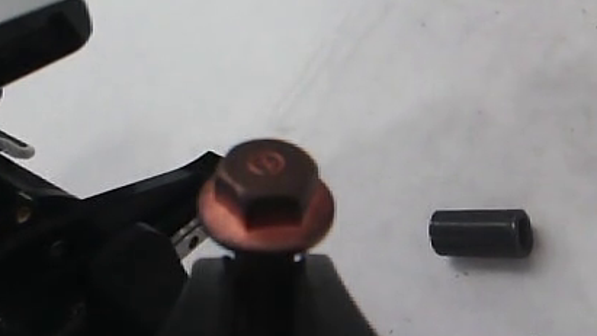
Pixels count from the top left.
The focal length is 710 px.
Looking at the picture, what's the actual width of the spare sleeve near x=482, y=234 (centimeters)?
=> 1.7 centimeters
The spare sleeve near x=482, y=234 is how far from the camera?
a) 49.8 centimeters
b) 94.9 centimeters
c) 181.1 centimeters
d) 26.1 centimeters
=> d
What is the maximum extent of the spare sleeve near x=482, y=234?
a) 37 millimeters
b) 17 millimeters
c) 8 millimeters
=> a
